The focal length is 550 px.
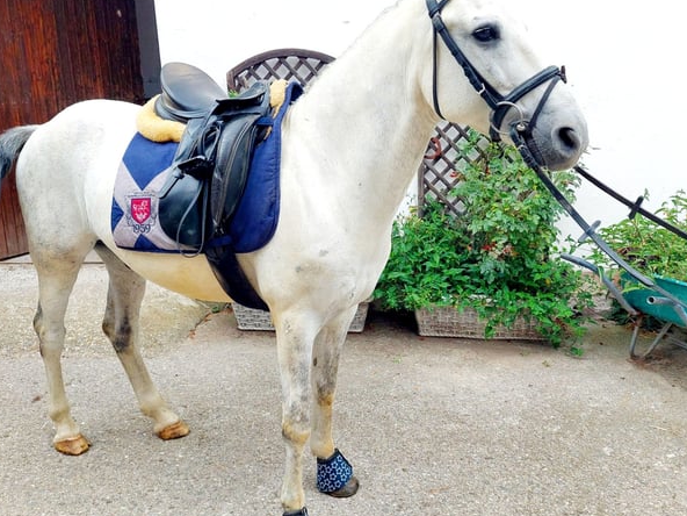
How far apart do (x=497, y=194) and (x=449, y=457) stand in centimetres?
194

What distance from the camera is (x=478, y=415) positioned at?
306cm

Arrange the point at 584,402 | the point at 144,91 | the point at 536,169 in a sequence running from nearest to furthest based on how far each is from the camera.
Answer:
the point at 536,169 → the point at 584,402 → the point at 144,91

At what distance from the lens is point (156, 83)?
7.54 m

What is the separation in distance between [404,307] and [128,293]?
204cm

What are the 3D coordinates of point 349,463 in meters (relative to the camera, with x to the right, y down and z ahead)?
(0.03, 0.97, 2.61)

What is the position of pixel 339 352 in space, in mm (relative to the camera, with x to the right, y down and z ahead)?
(-19, 397, 2306)

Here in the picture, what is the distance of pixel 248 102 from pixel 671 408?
286 centimetres

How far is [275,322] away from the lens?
1.98m

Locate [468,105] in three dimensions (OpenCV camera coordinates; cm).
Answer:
(37, -46, 165)

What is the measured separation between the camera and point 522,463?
263 centimetres

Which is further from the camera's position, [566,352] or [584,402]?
[566,352]

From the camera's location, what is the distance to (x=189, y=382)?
3.40 metres

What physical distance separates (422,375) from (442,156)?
5.78 ft

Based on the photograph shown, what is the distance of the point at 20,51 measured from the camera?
5.12 m

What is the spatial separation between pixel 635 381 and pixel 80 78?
19.2 ft

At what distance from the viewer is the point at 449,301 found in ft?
12.6

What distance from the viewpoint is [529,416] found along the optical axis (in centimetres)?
306

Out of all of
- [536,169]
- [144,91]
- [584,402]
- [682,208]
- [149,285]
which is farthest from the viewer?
[144,91]

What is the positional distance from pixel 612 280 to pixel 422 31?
2.78m

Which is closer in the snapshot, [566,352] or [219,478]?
[219,478]

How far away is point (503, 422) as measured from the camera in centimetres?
299

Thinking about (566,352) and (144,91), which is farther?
(144,91)
